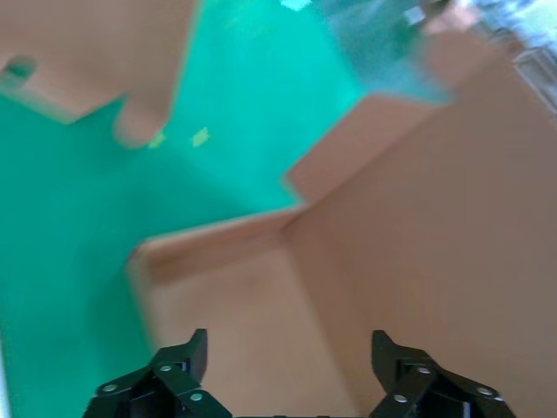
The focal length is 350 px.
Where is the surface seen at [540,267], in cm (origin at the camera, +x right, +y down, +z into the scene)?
(16.9, 3.7, 21.9)

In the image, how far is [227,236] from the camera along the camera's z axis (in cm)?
33.2

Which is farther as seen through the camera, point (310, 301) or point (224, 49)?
point (224, 49)

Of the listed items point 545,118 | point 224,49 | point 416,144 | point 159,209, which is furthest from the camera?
point 224,49

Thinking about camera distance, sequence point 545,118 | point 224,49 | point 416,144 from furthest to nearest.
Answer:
point 224,49
point 416,144
point 545,118

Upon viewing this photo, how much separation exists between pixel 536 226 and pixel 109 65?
377 mm

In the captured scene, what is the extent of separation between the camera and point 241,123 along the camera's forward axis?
0.433 m

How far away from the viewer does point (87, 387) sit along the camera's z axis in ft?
0.784

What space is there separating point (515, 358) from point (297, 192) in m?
0.218

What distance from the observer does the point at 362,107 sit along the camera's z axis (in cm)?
26.1

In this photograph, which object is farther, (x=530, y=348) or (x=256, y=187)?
(x=256, y=187)

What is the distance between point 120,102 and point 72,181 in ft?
0.342

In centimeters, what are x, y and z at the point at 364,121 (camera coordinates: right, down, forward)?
(6.7, -6.8, 27.0)

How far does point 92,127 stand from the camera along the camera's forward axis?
0.323 metres

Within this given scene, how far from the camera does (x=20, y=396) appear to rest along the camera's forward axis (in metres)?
0.219

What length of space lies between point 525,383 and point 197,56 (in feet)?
1.537

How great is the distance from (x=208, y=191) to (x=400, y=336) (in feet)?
0.759

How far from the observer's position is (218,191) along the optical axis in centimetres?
37.1

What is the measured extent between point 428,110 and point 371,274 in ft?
0.492

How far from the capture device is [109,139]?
328 millimetres

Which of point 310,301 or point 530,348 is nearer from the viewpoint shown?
point 530,348

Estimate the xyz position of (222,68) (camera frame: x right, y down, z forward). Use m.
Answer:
(-0.074, -0.185, 0.458)

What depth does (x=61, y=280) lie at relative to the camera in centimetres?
25.8
